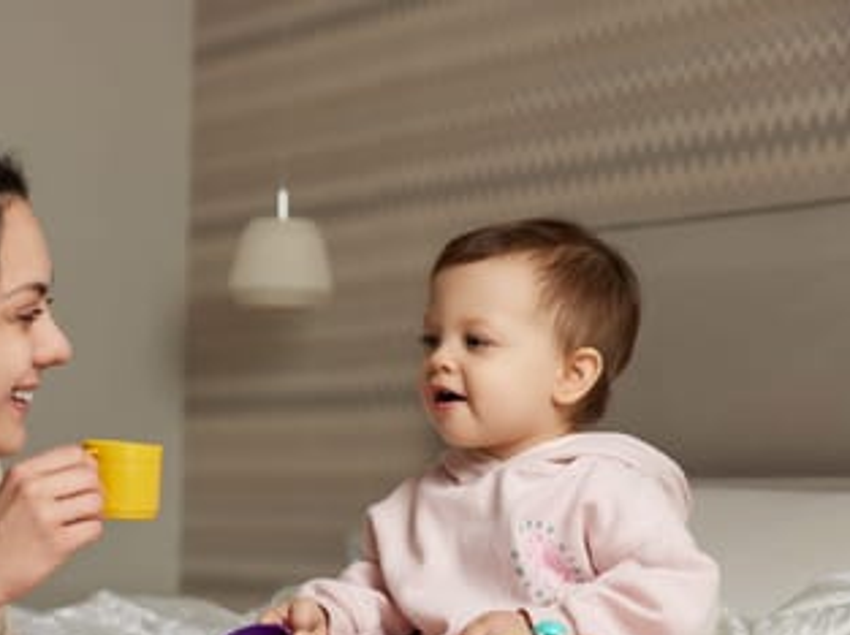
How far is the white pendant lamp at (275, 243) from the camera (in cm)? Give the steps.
Edges: (279, 186), (279, 308)
Physical size ~ 26.8 cm
Size in the image = 308 - 186 = 122 px
Focal length ~ 1880 px
Depth = focal length * physical size / size in the image = 1880 * 26.8 / 122 = 413.0 cm
